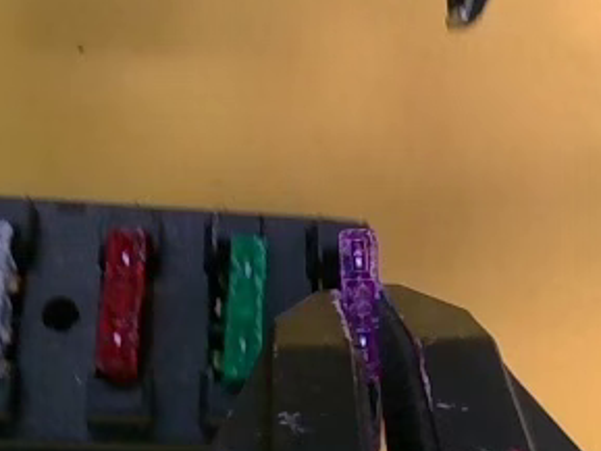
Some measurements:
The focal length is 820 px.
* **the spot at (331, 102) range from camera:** 16 cm.
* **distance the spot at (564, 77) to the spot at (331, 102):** 5 cm.
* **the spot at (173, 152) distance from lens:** 15 cm.
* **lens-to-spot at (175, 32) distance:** 16 cm.
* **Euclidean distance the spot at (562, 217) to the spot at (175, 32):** 8 cm.
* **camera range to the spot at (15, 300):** 11 cm.
